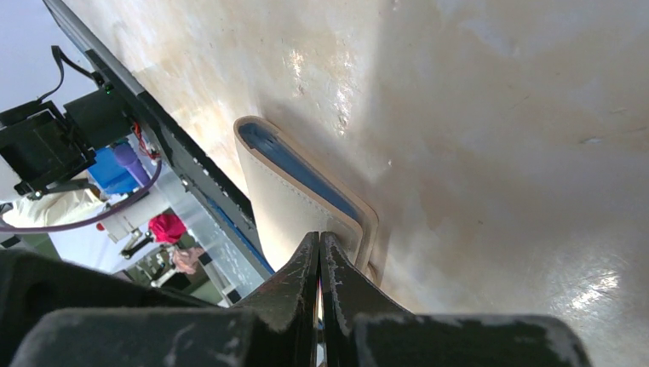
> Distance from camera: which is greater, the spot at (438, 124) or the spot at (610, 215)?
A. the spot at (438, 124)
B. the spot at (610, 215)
A.
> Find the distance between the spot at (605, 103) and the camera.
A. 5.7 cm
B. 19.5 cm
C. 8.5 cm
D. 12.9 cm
A.
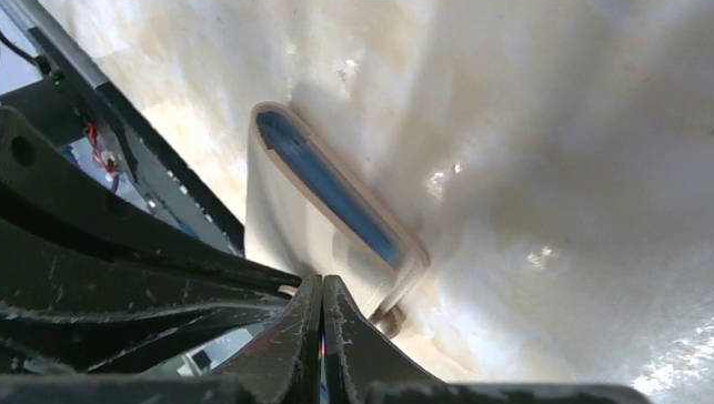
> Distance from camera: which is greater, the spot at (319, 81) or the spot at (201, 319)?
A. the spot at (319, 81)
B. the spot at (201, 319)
B.
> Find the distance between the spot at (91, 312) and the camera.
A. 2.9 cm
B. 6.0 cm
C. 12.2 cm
C.
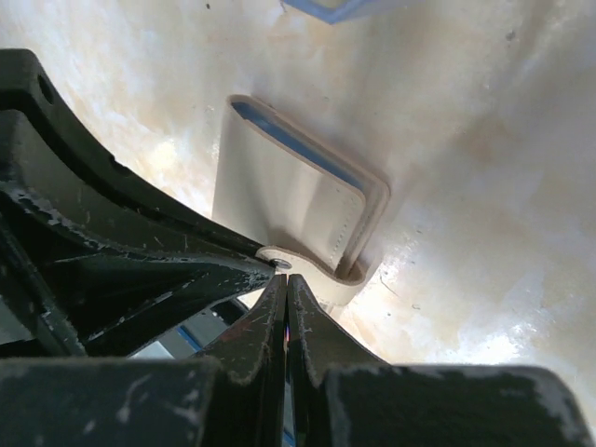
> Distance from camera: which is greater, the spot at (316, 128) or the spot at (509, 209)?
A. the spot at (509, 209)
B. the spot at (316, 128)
B.
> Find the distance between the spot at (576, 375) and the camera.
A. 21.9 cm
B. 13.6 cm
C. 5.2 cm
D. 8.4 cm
B.
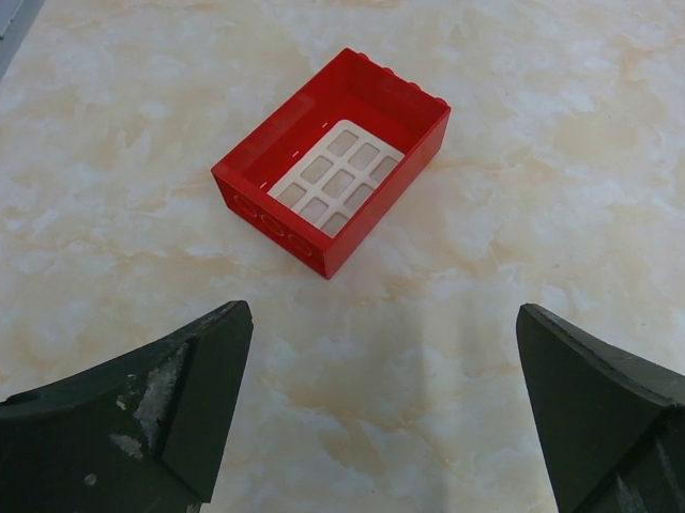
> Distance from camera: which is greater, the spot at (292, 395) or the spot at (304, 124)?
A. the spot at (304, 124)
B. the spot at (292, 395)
A.
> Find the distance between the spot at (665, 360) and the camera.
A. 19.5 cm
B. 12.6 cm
A.
